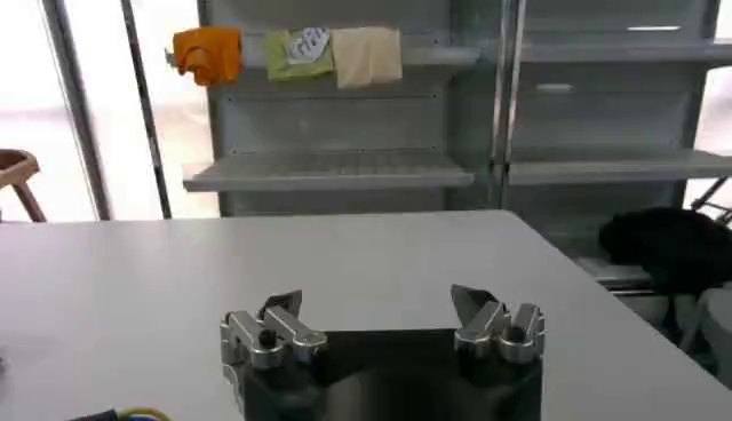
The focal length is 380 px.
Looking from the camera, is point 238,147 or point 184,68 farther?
point 238,147

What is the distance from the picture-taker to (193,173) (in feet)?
4.138

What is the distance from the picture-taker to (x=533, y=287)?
424 mm

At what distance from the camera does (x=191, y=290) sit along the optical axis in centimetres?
43.0

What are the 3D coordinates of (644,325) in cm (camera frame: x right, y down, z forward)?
(25.8, 10.1, 35.3)

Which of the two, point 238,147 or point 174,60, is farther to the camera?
point 238,147

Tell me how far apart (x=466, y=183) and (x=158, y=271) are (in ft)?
3.127

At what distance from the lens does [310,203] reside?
5.084 feet

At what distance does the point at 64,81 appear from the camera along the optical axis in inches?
64.76

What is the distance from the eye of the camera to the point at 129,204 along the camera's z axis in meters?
1.824

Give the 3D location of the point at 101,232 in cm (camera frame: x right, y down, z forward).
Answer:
(-43.2, 2.4, 60.2)

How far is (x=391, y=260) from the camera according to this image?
49.7 centimetres

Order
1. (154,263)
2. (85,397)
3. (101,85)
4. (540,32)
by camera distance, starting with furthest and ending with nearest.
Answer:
(101,85), (540,32), (154,263), (85,397)

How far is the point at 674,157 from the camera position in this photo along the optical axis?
54.16 inches

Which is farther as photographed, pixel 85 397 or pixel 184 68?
pixel 184 68

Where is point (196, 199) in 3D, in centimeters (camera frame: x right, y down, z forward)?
(-81.7, -8.5, 177.0)

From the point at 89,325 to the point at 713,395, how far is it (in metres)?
0.536

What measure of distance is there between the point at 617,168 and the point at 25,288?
4.931 feet

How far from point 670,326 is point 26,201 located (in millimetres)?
2352

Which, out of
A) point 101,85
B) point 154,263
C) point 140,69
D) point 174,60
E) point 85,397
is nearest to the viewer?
point 85,397

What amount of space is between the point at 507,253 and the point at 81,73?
1.964m

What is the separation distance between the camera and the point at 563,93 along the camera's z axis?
1477mm

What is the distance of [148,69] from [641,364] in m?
1.905
